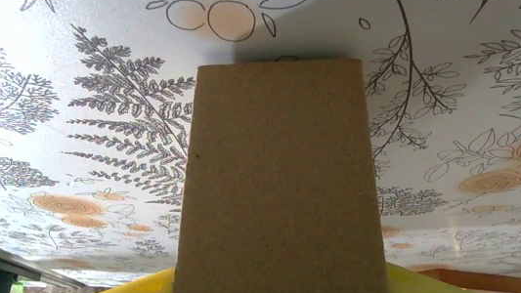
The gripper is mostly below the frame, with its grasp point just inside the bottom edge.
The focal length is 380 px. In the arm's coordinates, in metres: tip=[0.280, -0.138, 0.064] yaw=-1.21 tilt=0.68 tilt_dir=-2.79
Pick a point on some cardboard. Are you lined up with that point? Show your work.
Cardboard: pixel (281, 292)
Going straight down, the gripper lands at: (273, 102)
Offset right in the image: about 0.001 m
Offset up in the image: about 0.023 m, ignoring height (the point only appears below the landing spot because of the viewpoint)
Image right, in the arm's axes = (cos(yaw), sin(yaw)) = (cos(-1.21), sin(-1.21)) = (0.353, -0.936)
Image up, in the arm's axes = (-sin(yaw), cos(yaw)) = (0.936, 0.353)
Move = offset right * image right + offset up * image up = 0.001 * (0.353, -0.936) + 0.023 * (0.936, 0.353) = (0.022, 0.007) m
Goal = tip + move = (0.280, -0.138) + (0.022, 0.007) = (0.302, -0.131) m
Length of the move = sqrt(0.022^2 + 0.007^2) = 0.023 m
Lined up (within 0.02 m)? 0.023 >= 0.02, so no
